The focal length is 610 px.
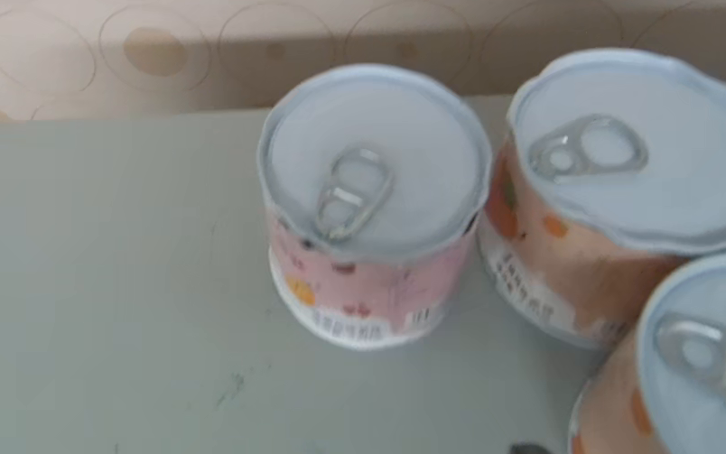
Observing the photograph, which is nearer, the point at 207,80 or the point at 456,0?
the point at 456,0

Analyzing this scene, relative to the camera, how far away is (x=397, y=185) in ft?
0.652

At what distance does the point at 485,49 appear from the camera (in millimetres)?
524

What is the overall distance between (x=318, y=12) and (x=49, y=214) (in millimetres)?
299

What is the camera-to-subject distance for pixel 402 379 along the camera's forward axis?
231 millimetres

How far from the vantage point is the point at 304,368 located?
0.751 feet

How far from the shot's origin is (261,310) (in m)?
0.239

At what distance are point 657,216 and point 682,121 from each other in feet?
0.120

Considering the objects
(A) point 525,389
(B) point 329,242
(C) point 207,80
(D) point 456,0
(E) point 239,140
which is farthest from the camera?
(C) point 207,80

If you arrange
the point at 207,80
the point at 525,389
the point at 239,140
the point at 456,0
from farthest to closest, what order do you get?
the point at 207,80, the point at 456,0, the point at 239,140, the point at 525,389

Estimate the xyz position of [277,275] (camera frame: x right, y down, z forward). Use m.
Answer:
(-0.034, 0.016, 0.233)

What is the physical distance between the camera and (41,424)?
210 mm

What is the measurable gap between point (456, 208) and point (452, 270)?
0.023 m

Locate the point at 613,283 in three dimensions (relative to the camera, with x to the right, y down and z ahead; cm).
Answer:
(7.1, 1.4, 20.7)

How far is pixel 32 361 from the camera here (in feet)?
0.724

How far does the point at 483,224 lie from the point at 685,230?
0.239 ft

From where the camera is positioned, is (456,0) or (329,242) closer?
(329,242)

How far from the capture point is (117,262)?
244 mm

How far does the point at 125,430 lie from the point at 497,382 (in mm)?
130

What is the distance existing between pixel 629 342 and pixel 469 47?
1.234 feet

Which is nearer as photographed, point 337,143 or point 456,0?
point 337,143

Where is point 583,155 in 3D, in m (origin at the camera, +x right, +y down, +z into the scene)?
(0.065, -0.023, 0.207)

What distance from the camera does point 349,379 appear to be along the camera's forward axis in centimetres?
22.9
